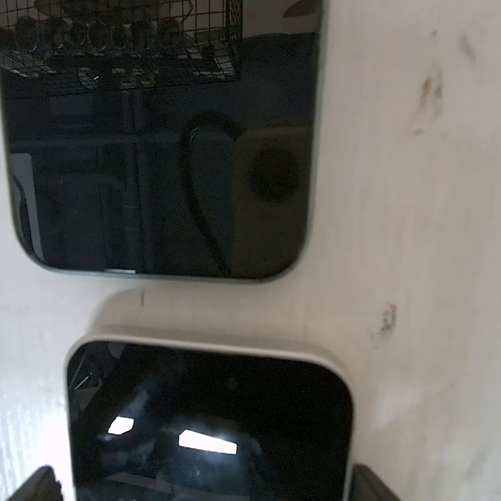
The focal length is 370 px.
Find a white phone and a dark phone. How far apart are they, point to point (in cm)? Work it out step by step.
White phone: at (206, 390), depth ≈ 8.9 cm
Dark phone: at (159, 126), depth ≈ 8.2 cm
Offset across the image ≈ 5.7 cm
Depth offset = 8.9 - 8.2 = 0.7 cm
Total distance = sqrt(offset across the image^2 + depth offset^2) = sqrt(5.7^2 + 0.7^2) = 5.7 cm
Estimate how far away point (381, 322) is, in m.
0.09
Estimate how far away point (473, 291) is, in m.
0.09
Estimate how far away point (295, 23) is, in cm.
7.3
